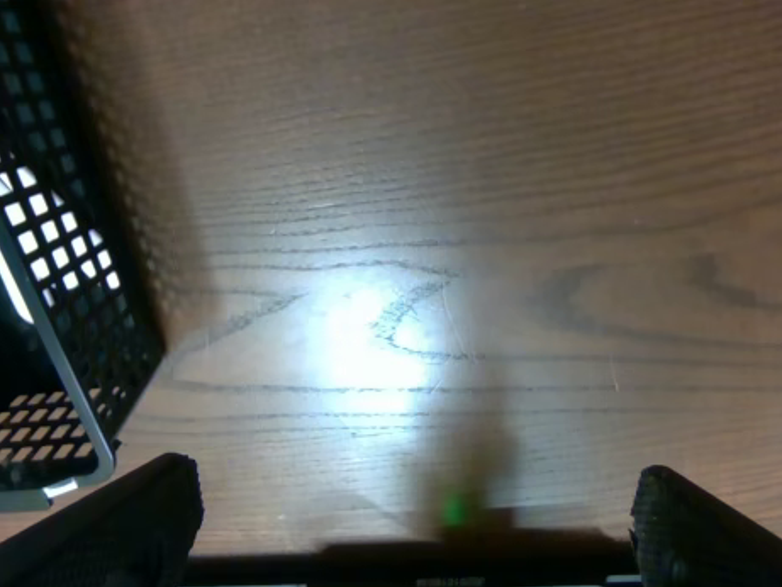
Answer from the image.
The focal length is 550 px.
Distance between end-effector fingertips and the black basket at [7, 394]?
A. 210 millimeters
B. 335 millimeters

B

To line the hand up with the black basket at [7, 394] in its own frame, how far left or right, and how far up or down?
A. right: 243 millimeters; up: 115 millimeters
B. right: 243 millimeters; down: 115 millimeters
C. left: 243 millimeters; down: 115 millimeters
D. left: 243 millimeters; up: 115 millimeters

C

